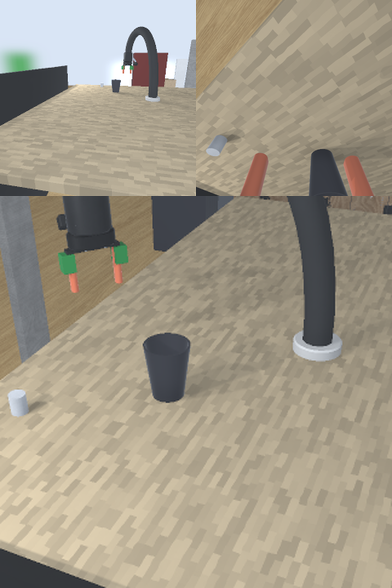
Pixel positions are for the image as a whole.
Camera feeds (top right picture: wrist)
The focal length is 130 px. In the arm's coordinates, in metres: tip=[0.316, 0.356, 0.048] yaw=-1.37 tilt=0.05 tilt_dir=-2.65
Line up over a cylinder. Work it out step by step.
Cylinder: pixel (216, 145)
Where the gripper would land: (302, 90)
Error right in the image ≈ -0.177 m
Error up in the image ≈ -0.118 m
Image right, in the arm's axes = (cos(yaw), sin(yaw)) = (cos(-1.37), sin(-1.37)) = (0.199, -0.980)
Image up, in the arm's axes = (-sin(yaw), cos(yaw)) = (0.980, 0.199)
Move = error right × image right + error up × image up = -0.177 × (0.199, -0.980) + (-0.118) × (0.980, 0.199) = (-0.151, 0.150) m
Goal = tip + move = (0.316, 0.356) + (-0.151, 0.150) = (0.165, 0.506) m
Distance to move = √((-0.151)² + 0.150²) = 0.213 m
Lined up to begin with (within 0.02 m)? 0.213 ≥ 0.02, so no
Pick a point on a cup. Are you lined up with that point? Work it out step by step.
Cup: pixel (325, 175)
Where the gripper would land: (302, 90)
Error right in the image ≈ 0.046 m
Error up in the image ≈ -0.152 m
Image right, in the arm's axes = (cos(yaw), sin(yaw)) = (cos(-1.37), sin(-1.37)) = (0.199, -0.980)
Image up, in the arm's axes = (-sin(yaw), cos(yaw)) = (0.980, 0.199)
Move = error right × image right + error up × image up = 0.046 × (0.199, -0.980) + (-0.152) × (0.980, 0.199) = (-0.140, -0.075) m
Goal = tip + move = (0.316, 0.356) + (-0.140, -0.075) = (0.176, 0.281) m
Distance to move = √((-0.140)² + (-0.075)²) = 0.159 m
Lined up (within 0.02 m)? 0.159 ≥ 0.02, so no
